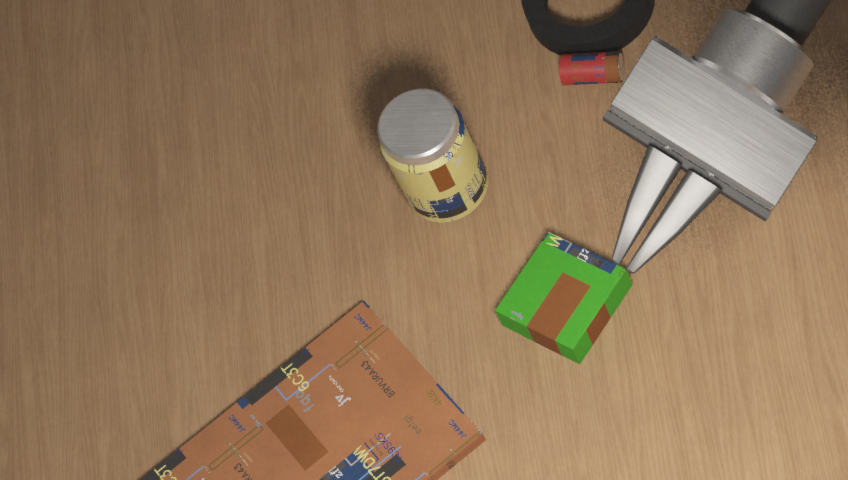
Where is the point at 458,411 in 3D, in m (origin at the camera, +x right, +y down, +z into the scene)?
(0.027, 0.135, 2.075)

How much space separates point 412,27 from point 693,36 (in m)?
0.247

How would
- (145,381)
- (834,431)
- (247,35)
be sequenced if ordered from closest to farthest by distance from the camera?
(834,431) → (145,381) → (247,35)

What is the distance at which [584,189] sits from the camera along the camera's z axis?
2.158 meters

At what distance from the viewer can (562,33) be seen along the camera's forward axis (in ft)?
7.240

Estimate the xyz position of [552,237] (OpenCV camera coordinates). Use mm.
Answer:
(103, -2, 2110)

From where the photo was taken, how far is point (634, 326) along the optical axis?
2.087m

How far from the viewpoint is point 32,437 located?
7.144 ft

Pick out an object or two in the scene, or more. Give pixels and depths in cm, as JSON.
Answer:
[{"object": "jar", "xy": [432, 155], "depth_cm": 208.6}]

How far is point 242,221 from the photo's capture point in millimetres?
2227

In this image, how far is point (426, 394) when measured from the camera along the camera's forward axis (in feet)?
6.855

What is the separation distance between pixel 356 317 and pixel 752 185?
1.549 ft

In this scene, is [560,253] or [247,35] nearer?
[560,253]

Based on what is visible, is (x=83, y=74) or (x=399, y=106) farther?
(x=83, y=74)

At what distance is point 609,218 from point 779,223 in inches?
5.46

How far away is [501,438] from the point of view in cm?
206.9

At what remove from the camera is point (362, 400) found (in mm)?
2101

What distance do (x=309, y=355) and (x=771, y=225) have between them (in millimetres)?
385
